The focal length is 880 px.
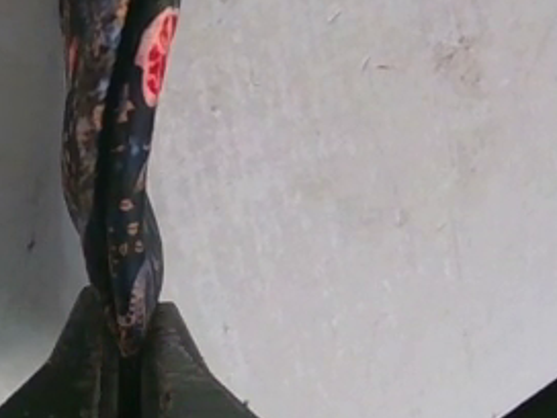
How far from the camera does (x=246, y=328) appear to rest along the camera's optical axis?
0.179 meters

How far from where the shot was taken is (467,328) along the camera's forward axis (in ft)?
0.734

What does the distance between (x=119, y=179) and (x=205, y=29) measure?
0.051m

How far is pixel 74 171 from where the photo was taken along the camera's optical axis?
0.112 metres

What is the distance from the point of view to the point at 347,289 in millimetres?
193

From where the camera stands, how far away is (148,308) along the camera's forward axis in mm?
118

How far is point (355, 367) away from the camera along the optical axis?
203 millimetres

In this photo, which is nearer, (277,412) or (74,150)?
(74,150)

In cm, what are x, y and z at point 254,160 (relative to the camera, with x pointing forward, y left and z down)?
(16.7, 0.5, -0.9)

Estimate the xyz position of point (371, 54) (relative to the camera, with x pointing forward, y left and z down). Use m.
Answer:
(0.176, -0.017, -0.030)

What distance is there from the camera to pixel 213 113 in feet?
0.517

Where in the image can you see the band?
(127, 25)

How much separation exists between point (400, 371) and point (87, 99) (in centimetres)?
12.9

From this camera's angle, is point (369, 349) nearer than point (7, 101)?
No

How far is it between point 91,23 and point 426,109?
99 millimetres

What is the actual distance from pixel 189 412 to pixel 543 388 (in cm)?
18.3

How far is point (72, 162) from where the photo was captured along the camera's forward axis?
0.368 ft

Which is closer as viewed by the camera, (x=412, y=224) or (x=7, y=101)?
(x=7, y=101)
